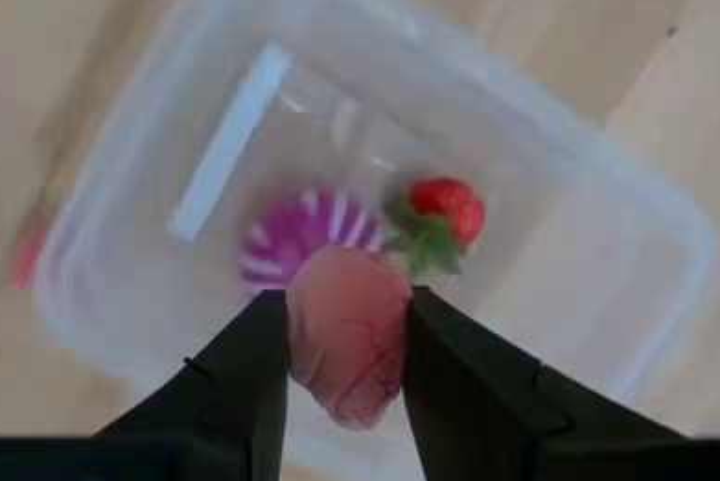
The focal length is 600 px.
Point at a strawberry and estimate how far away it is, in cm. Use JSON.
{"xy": [439, 214], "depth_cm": 22.3}
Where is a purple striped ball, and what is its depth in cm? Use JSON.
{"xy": [321, 216], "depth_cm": 20.7}
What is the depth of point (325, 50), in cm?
22.8
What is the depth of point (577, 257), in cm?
26.5
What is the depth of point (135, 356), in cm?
24.8
